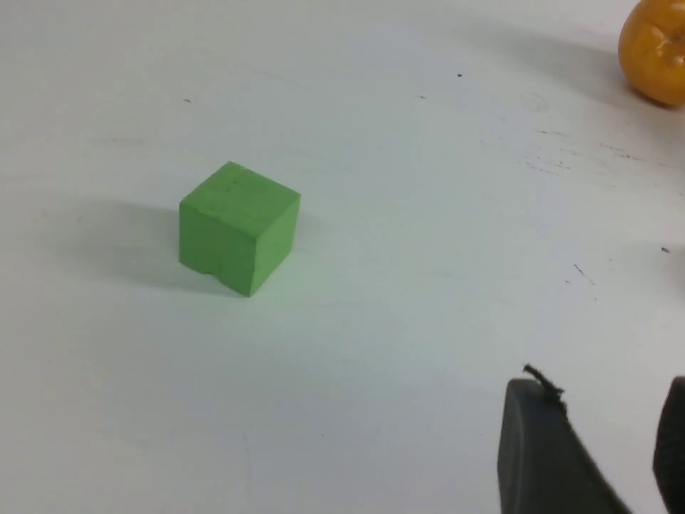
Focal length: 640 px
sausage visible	False.
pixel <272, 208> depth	26 cm.
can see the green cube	True.
